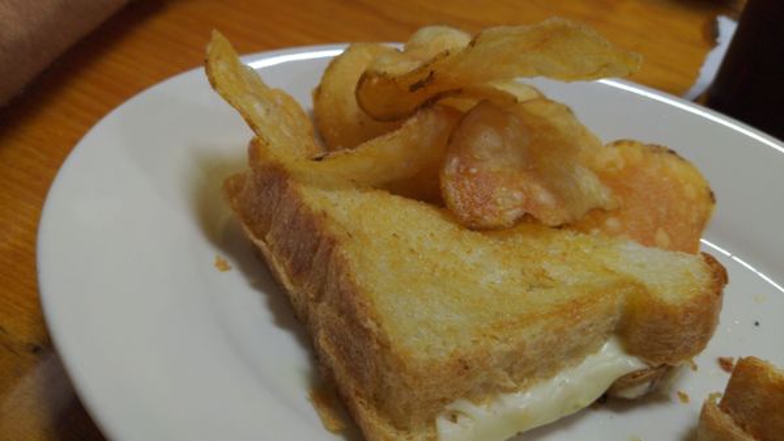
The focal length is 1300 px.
**need distance the spot at <695, 196> to the pile of potato chips seen at <477, 132>
Measure in inches.**
A string stretched from the spot at <695, 196> to the pile of potato chips seen at <477, 132> would measure 2.9 inches.

**need distance the curled potato chip seen at <491, 66> to the spot at <276, 77>
Measure in inches.**
A string stretched from the curled potato chip seen at <491, 66> to the spot at <276, 77> would measure 3.9 inches.

**need distance the spot at <260, 325> to the spot at <420, 221>
Measure in inches.**
A string stretched from the spot at <260, 325> to the spot at <420, 221> would measure 1.9 inches.

